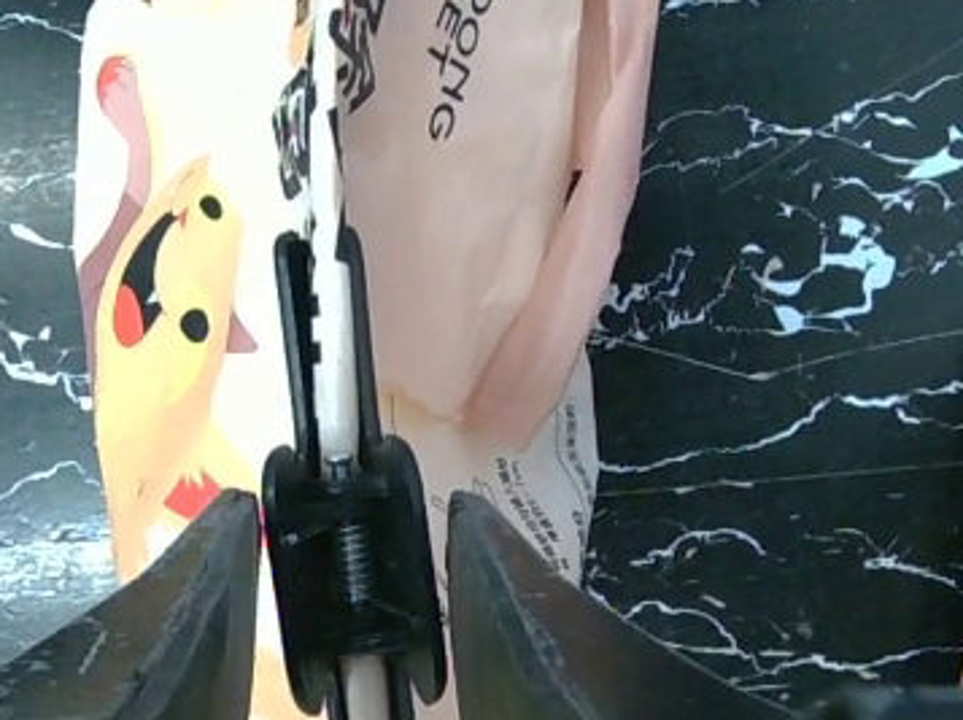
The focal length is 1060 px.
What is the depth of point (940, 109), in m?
0.324
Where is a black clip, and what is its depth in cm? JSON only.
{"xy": [343, 524], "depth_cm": 15.1}
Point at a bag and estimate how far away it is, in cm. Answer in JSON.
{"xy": [271, 57], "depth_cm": 20.8}
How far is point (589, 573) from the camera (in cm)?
32.8
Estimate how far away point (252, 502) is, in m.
0.141
